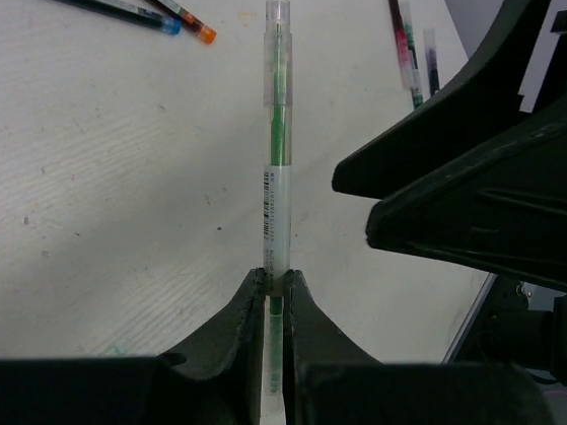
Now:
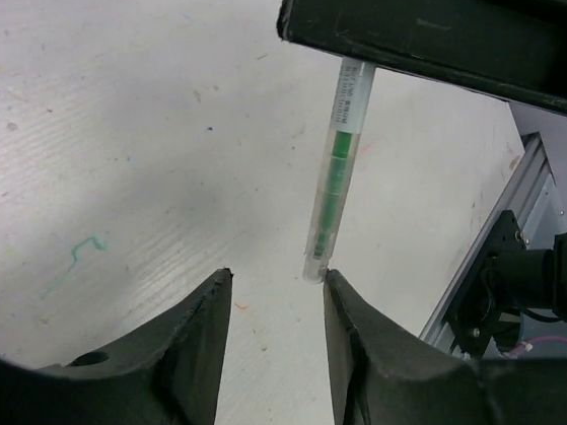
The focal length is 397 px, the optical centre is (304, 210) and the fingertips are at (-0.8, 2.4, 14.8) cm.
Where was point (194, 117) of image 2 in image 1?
[204, 220]
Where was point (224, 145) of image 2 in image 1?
[231, 241]
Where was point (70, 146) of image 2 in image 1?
[95, 264]
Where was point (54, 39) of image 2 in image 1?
[82, 168]
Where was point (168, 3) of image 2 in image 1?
[182, 118]
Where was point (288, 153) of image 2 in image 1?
[292, 240]
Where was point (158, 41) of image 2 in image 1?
[173, 154]
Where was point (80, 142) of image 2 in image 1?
[104, 259]
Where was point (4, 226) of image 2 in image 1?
[35, 346]
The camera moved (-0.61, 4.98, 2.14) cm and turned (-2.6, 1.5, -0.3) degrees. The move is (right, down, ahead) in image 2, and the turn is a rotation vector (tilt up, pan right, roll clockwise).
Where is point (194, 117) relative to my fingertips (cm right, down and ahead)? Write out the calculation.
Match in image 1: (204, 220)
Lens distortion: small
With the camera's turn undone = (204, 220) rotated by (2.6, -1.5, 0.3) degrees = (193, 201)
Shift in y = 201 - 117 = 84 px
Pixels from centre = 201 - 210 = -9 px
Depth = (focal length · move down - pixels from centre · move ahead) / shift = (397 · 4.98 - (-9) · 2.14) / 84 = (1977.06 - (-19.26)) / 84 = 1996.32 / 84 = 23.8 cm
Right of the camera = (x - centre x) · depth / focal length = (194 - 304) · 23.8 / 397 = -6.6 cm
Down from the camera = (y - centre y) · depth / focal length = (117 - 210) · 23.8 / 397 = -5.6 cm
Offset = (right, down, depth) - fingertips = (-6.6, -5.6, 23.8) - (-0.8, 2.4, 14.8) = (-5.8, -8.0, 9.0) cm
Would the fingertips close on that exact spot? no
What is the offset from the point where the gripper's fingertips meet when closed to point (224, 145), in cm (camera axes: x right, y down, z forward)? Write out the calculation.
Match in image 1: (231, 241)
Lens distortion: small
With the camera's turn undone = (231, 241) rotated by (2.6, -1.5, 0.3) degrees = (220, 223)
Shift in y = 223 - 145 = 78 px
Pixels from centre = 223 - 210 = 13 px
Depth = (focal length · move down - pixels from centre · move ahead) / shift = (397 · 4.98 - 13 · 2.14) / 78 = (1977.06 - 27.82) / 78 = 1949.24 / 78 = 25.0 cm
Right of the camera = (x - centre x) · depth / focal length = (224 - 304) · 25.0 / 397 = -5.0 cm
Down from the camera = (y - centre y) · depth / focal length = (145 - 210) · 25.0 / 397 = -4.1 cm
Offset = (right, down, depth) - fingertips = (-5.0, -4.1, 25.0) - (-0.8, 2.4, 14.8) = (-4.2, -6.5, 10.2) cm
Would the fingertips close on that exact spot? no
